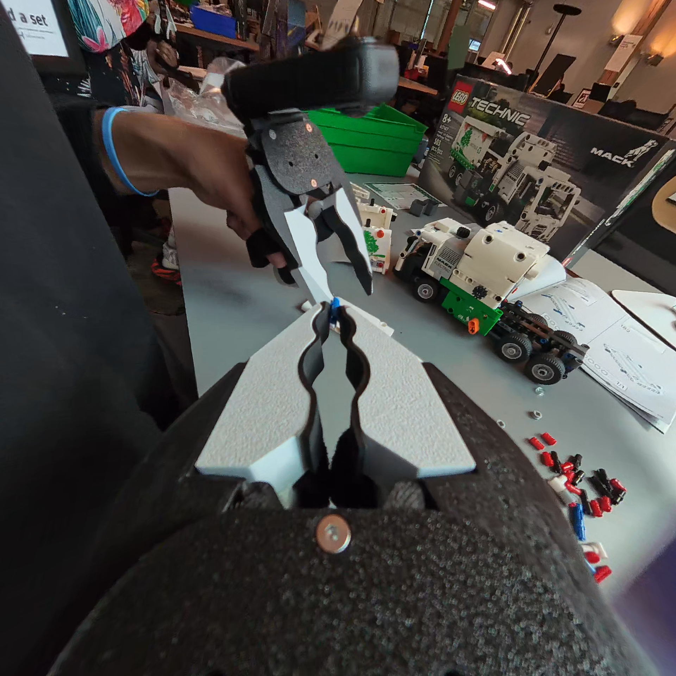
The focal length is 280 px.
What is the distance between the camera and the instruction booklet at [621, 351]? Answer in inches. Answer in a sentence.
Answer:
The instruction booklet at [621, 351] appears at a camera distance of 13.6 inches.
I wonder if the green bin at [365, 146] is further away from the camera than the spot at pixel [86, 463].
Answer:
yes
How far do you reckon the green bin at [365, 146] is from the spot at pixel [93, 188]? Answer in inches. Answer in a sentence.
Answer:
The vector from the green bin at [365, 146] to the spot at pixel [93, 188] has a length of 19.7 inches.
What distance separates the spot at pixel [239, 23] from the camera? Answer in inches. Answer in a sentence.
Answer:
From the lens, the spot at pixel [239, 23] is about 82.1 inches away.
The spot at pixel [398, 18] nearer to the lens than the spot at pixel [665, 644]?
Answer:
no
